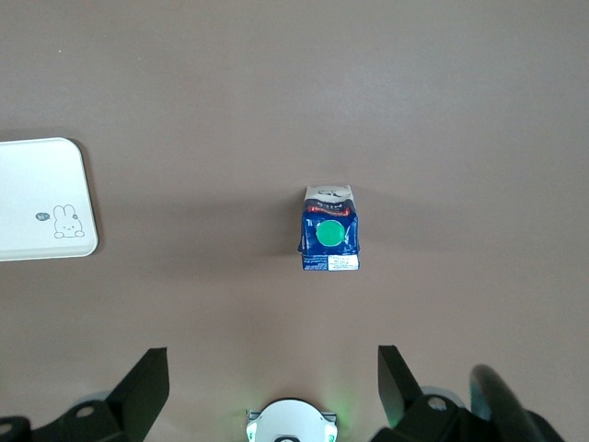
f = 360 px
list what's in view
A small blue and white carton, a white rounded item with a bunny drawing, and black gripper fingers with a white part between them on a plain surface.

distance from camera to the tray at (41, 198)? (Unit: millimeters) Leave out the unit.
653

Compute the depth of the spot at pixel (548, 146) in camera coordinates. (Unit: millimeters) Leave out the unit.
589

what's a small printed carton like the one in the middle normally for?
holding a packaged product

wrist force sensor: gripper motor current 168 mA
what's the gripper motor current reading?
The gripper motor current reads 168 mA.

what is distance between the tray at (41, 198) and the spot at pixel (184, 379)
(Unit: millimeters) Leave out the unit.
449

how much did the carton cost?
can't tell from a photo

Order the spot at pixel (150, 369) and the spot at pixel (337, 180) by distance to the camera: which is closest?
spot at pixel (150, 369)

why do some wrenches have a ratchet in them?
It lets you keep turning a fastener one way without lifting the tool off and resetting it.

